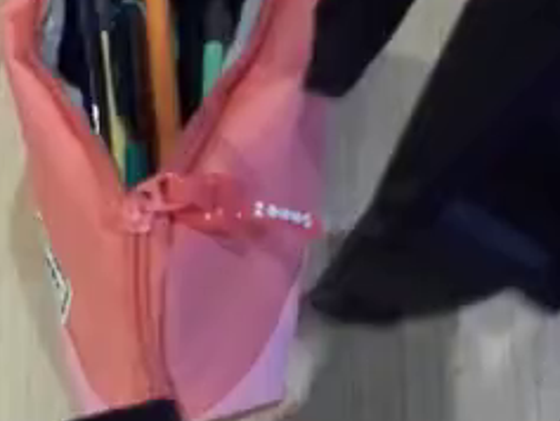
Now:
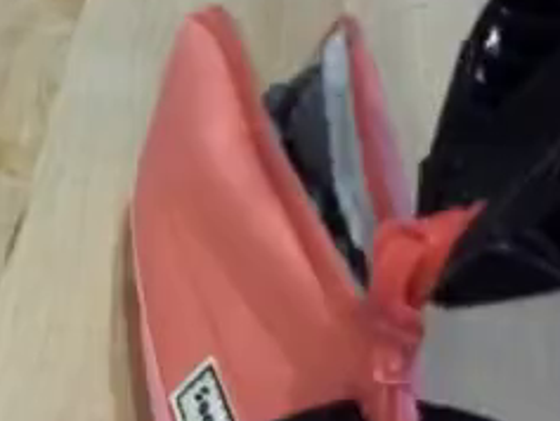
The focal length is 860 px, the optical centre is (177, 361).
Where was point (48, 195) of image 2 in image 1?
hidden
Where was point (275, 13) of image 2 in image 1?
out of view
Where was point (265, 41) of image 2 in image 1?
out of view
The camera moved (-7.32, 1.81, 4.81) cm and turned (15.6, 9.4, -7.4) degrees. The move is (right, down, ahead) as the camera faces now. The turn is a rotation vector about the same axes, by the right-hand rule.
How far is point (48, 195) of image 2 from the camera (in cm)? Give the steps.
Same point in image 1: hidden, so can't triangulate
Depth by eye ≈ 36.3 cm
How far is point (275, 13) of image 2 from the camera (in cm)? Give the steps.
Same point in image 1: out of view, so can't triangulate
Depth by eye ≈ 46.3 cm
